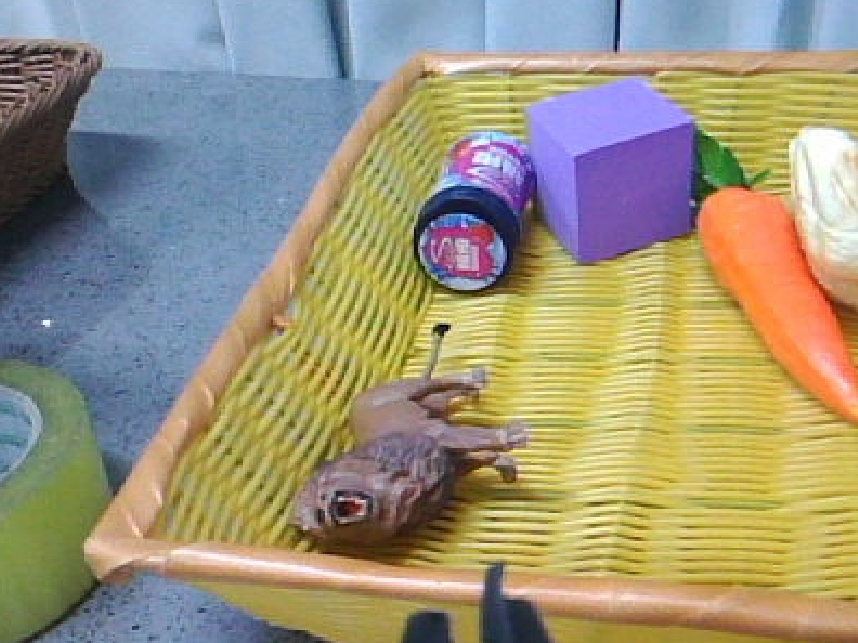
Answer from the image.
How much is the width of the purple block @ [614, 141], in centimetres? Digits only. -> 7.6
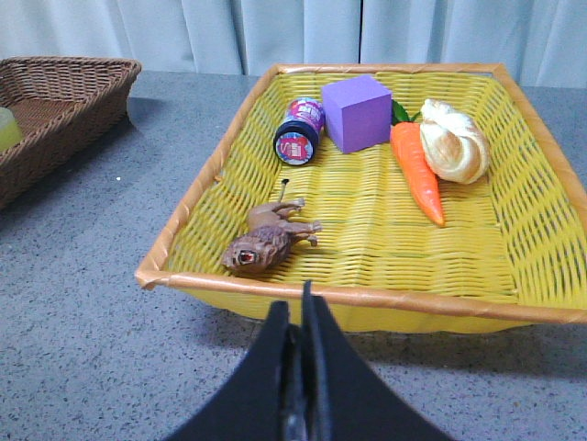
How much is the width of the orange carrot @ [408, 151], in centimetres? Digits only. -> 2.4
